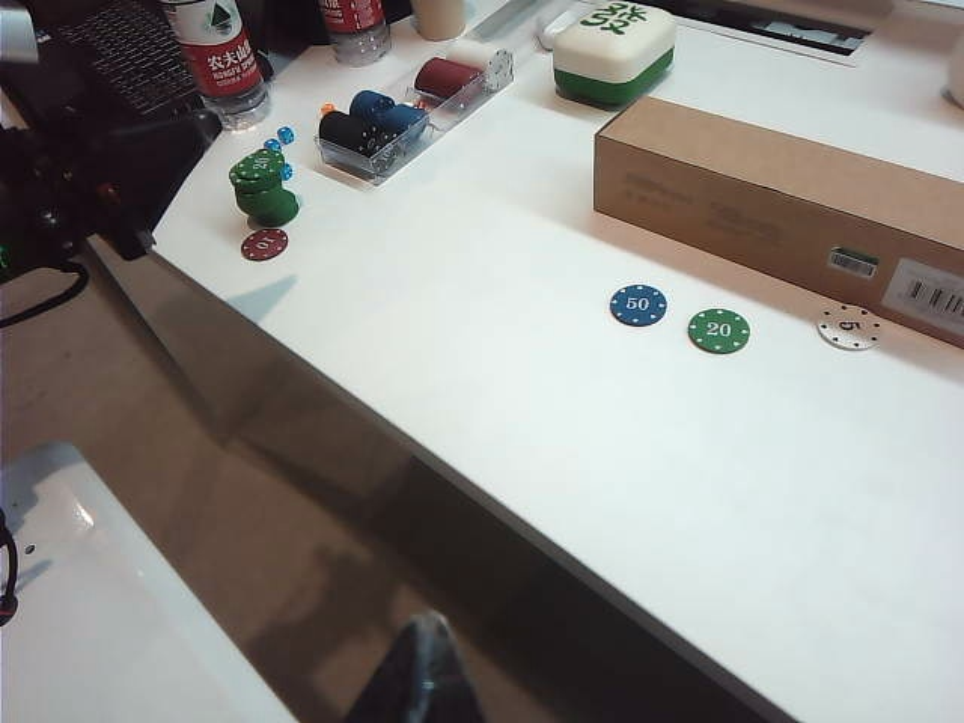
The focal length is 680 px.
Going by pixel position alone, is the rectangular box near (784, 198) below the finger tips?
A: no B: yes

A: no

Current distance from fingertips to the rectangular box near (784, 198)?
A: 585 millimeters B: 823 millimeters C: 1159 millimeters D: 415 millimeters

D: 415 millimeters

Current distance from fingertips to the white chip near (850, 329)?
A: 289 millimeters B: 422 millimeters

B: 422 millimeters

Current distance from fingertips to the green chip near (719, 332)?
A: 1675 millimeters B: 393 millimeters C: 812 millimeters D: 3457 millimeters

B: 393 millimeters

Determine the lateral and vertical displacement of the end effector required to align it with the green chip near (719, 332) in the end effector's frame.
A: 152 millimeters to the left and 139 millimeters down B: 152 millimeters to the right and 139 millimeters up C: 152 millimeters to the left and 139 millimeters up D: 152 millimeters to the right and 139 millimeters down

D: 152 millimeters to the right and 139 millimeters down

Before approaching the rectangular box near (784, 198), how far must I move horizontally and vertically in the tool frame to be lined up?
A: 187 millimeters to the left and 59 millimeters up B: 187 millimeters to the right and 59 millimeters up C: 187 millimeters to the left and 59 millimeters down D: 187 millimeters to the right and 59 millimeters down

D: 187 millimeters to the right and 59 millimeters down

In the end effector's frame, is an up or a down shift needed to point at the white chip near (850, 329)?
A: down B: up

A: down

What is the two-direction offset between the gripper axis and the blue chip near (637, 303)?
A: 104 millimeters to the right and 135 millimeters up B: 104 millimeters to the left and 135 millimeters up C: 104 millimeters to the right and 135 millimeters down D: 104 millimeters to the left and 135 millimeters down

C: 104 millimeters to the right and 135 millimeters down

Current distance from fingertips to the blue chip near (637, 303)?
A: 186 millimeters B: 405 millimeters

B: 405 millimeters

